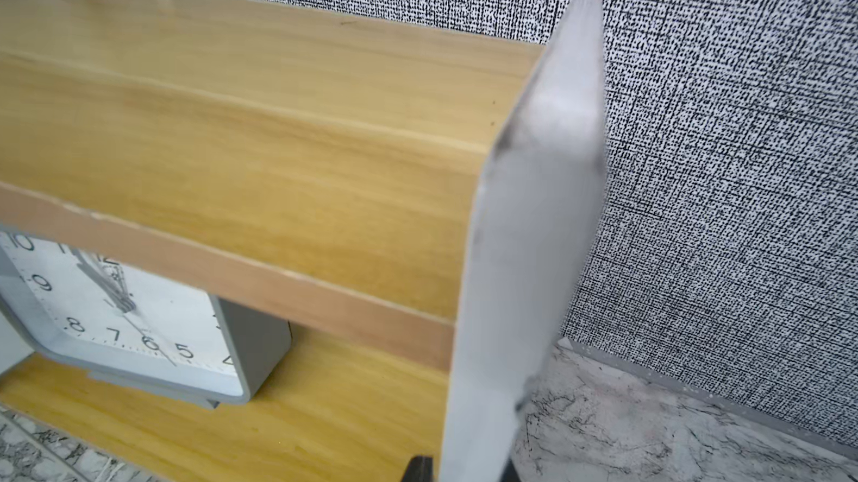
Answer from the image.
Question: The yellow wooden shelf board at (256, 147) is staying where it is; to get the small white square clock at (158, 337) there, must it go farther from the camera or closer to it?
(a) farther (b) closer
Answer: b

Question: So, are my fingers currently left of the small white square clock at (158, 337)?
(a) No (b) Yes
Answer: a

Question: To back the gripper away from the yellow wooden shelf board at (256, 147) along the image's horizontal axis, should it move left or right?
(a) left (b) right
Answer: b

